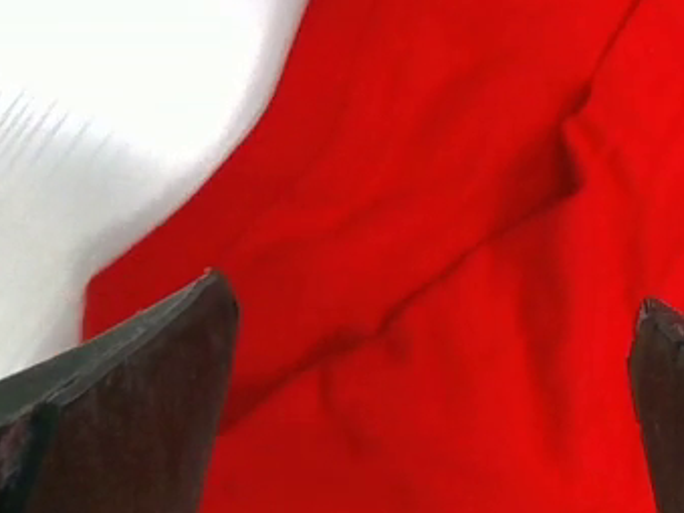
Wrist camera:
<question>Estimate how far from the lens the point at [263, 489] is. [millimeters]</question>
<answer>238 mm</answer>
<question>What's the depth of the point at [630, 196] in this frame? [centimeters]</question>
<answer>26.4 cm</answer>
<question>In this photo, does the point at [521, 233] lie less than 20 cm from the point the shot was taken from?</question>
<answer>no</answer>
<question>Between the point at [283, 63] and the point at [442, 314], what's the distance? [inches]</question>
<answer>3.6 in</answer>
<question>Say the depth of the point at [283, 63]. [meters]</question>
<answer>0.233 m</answer>
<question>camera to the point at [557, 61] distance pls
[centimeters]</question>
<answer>25.2 cm</answer>
